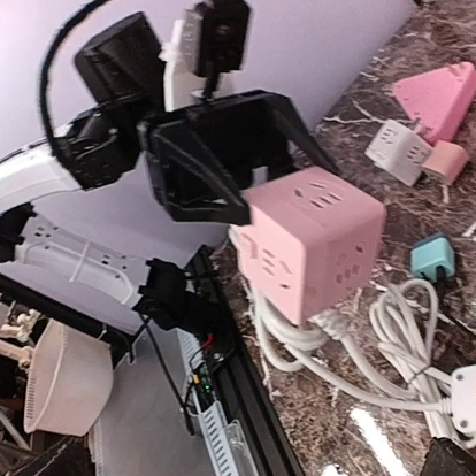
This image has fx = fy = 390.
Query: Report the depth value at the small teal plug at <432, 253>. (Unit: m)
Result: 0.373
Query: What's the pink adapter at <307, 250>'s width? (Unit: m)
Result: 0.087
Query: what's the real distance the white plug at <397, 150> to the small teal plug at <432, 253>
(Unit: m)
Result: 0.134
